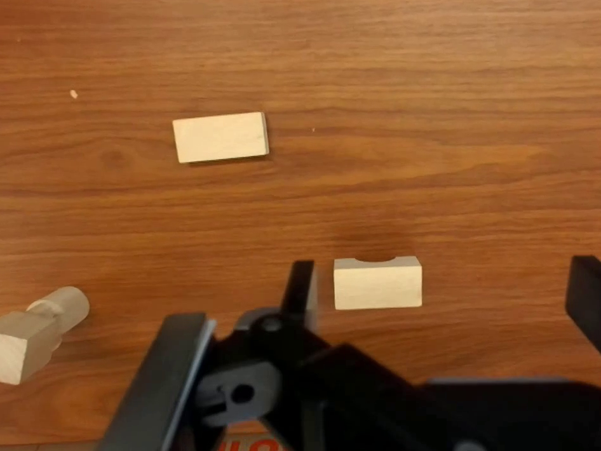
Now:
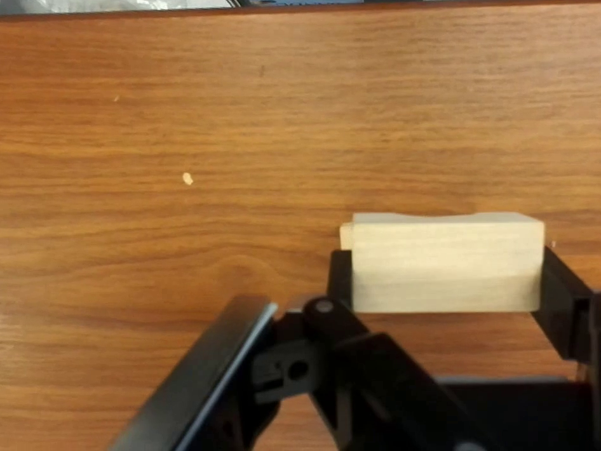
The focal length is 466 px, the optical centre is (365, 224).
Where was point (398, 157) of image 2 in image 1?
[213, 77]
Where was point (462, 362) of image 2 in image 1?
[266, 209]
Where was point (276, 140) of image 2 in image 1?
[131, 67]
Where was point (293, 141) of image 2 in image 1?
[143, 67]
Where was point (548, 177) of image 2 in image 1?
[308, 88]
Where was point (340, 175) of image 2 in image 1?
[176, 89]
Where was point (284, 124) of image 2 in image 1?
[136, 56]
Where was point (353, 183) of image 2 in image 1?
[185, 94]
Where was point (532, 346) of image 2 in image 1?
[308, 196]
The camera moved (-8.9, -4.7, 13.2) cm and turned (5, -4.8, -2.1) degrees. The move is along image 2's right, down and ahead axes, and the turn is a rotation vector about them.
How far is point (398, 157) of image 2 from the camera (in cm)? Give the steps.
In image 1: (213, 77)
Lens distortion: small
Without the rotation = (213, 77) rotated by (-5, 4.8, 2.1) degrees = (263, 119)
Disparity in x = 263 - 398 = -135 px
Pixels from centre = 263 - 365 = -102 px
Depth = (focal length × move right - pixels from centre × move ahead) / disparity = (466 × (-8.9) - (-102) × 13.2) / (-135) = (-4147.4 - (-1346.4)) / (-135) = -2801 / (-135) = 20.7 cm
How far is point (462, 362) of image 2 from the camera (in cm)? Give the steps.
In image 1: (266, 209)
Lens distortion: small
Without the rotation = (266, 209) rotated by (-5, 4.8, 2.1) degrees = (306, 247)
Disparity in x = 306 - 462 = -156 px
Pixels from centre = 306 - 365 = -59 px
Depth = (focal length × move right - pixels from centre × move ahead) / disparity = (466 × (-8.9) - (-59) × 13.2) / (-156) = (-4147.4 - (-778.8)) / (-156) = -3368.6 / (-156) = 21.6 cm
